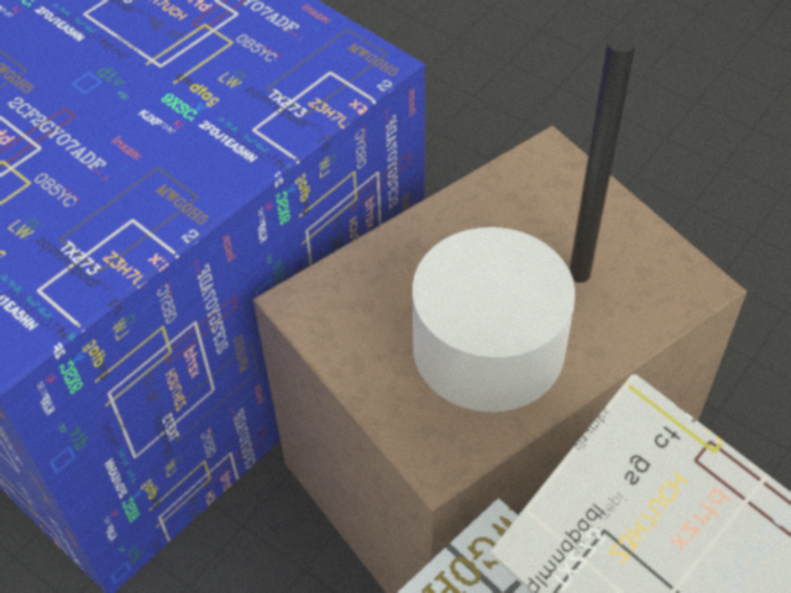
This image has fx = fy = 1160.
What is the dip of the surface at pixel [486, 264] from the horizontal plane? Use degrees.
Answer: 0 deg
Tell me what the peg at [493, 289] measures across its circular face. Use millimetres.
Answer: 33 millimeters
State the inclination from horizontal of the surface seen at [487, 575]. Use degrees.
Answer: 0 deg
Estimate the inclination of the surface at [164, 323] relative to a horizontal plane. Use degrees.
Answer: 90 deg
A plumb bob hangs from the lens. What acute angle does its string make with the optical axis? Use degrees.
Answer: 36 deg
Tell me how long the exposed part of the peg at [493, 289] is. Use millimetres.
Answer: 21 millimeters
